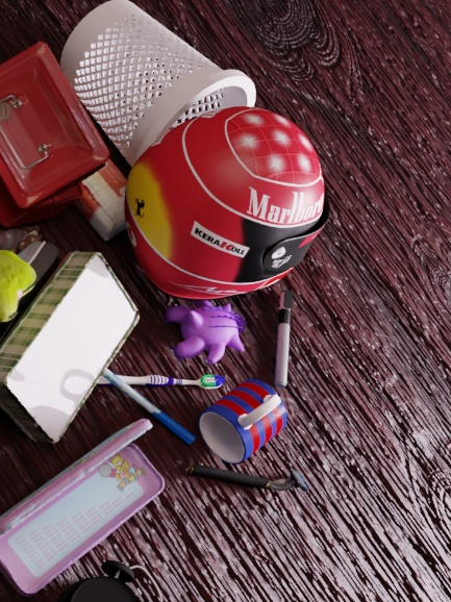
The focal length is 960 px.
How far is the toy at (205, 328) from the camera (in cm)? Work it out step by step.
Edges: (166, 321), (244, 321)
True size across the line of sight ≈ 9.7 cm
Size in pixels = 244 - 166 = 78 px
Distance = focal length · true size / size in pixels = 960 · 9.7 / 78 = 119.4 cm
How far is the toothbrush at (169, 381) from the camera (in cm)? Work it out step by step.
Edges: (97, 382), (225, 381)
True size across the line of sight ≈ 15.5 cm
Size in pixels = √((225 - 97)² + (382 - 381)²) = 128 px
Distance = focal length · true size / size in pixels = 960 · 15.5 / 128 = 116.2 cm
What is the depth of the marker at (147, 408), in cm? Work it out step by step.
Edges: (102, 371), (194, 442)
True size across the line of sight ≈ 13.7 cm
Size in pixels = √((194 - 102)² + (442 - 371)²) = 116 px
Distance = focal length · true size / size in pixels = 960 · 13.7 / 116 = 113.4 cm
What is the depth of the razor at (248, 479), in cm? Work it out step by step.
Edges: (190, 473), (304, 479)
True size across the line of sight ≈ 13.6 cm
Size in pixels = √((304 - 190)² + (479 - 473)²) = 114 px
Distance = focal length · true size / size in pixels = 960 · 13.6 / 114 = 114.5 cm
